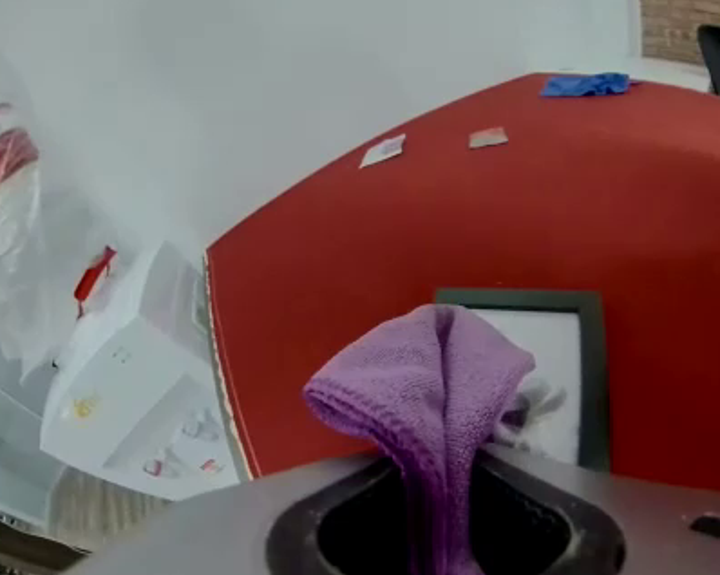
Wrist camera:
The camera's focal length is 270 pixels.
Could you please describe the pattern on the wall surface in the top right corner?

A brick pattern

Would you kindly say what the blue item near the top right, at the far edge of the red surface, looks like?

A crumpled blue cloth

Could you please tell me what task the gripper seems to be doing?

Holding or moving a purple cloth

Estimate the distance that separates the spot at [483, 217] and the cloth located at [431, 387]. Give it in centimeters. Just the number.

21.4

